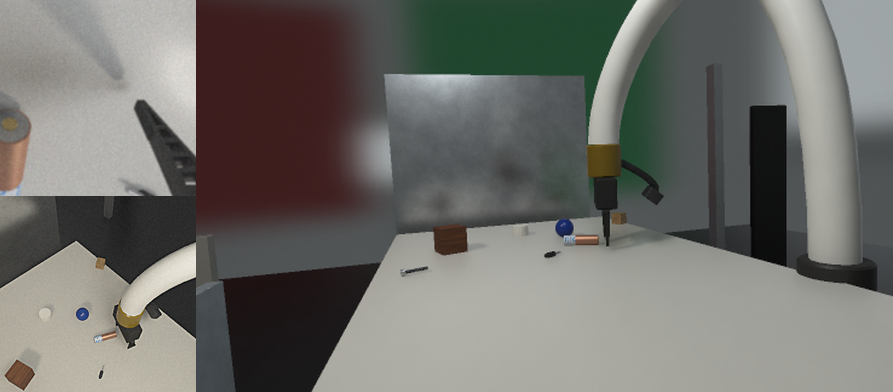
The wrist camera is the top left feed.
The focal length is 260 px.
The distance from the camera to the spot at pixel (101, 66) is 11.6 cm.
Weighing the spot at pixel (67, 32) against the spot at pixel (56, 181) for camera distance, the nearer is the spot at pixel (67, 32).
Between the battery seen at (7, 156) and the spot at pixel (56, 181), the distance is 7.6 cm.
Looking through the camera, the battery seen at (7, 156) is about 11.7 cm away.
The 3D distance between the spot at pixel (135, 70) and the spot at pixel (67, 32) comes to 3.7 cm.
The photo places the spot at pixel (135, 70) at a depth of 12.1 cm.
